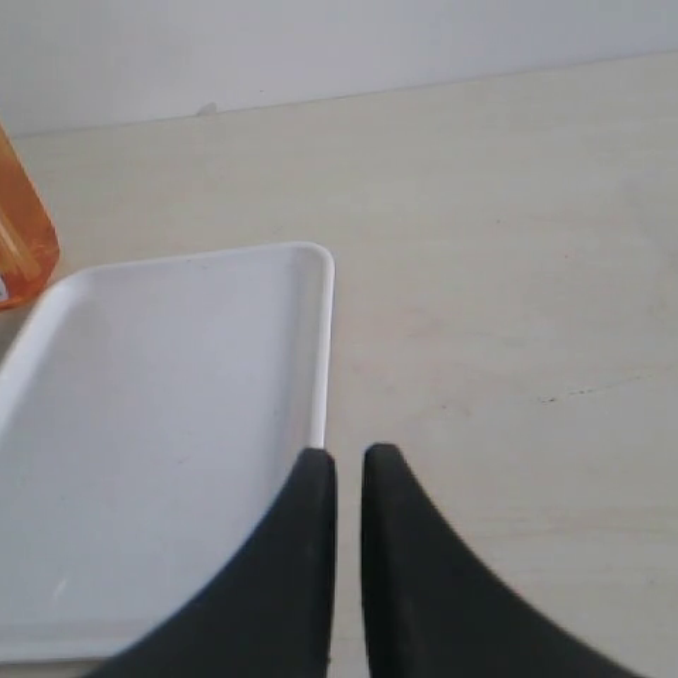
Q: how much distance between gripper fingers and the white tray at (x=126, y=468)
A: 36.9 centimeters
B: 73.1 centimeters
C: 26.2 centimeters
D: 51.9 centimeters
A: C: 26.2 centimeters
